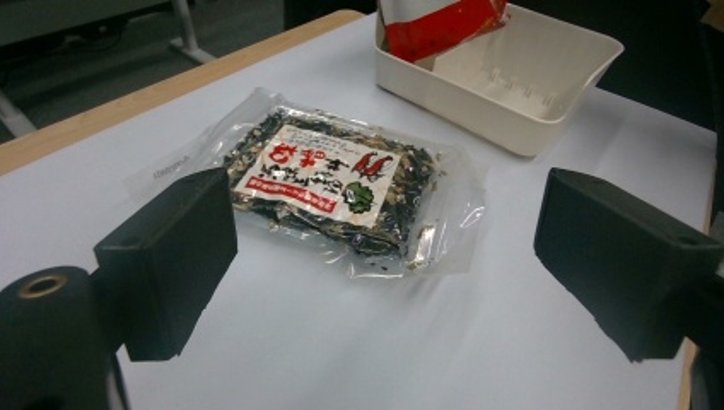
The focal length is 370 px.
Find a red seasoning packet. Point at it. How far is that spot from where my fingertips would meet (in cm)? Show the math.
Where the fingertips would meet: pixel (378, 189), depth: about 10.8 cm
Red seasoning packet: pixel (429, 24), depth: about 38.9 cm
Forward = object depth - fingertip depth = 38.9 - 10.8 = 28.1 cm
Right of the fingertips: about 6.6 cm
Down from the fingertips: about -18.6 cm
Distance = sqrt(forward^2 + right^2 + down^2) = sqrt(28.1^2 + 6.6^2 + (-18.6)^2) = 34.3 cm
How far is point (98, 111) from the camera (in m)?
0.41
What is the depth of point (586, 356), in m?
0.25
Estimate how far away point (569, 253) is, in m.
0.09
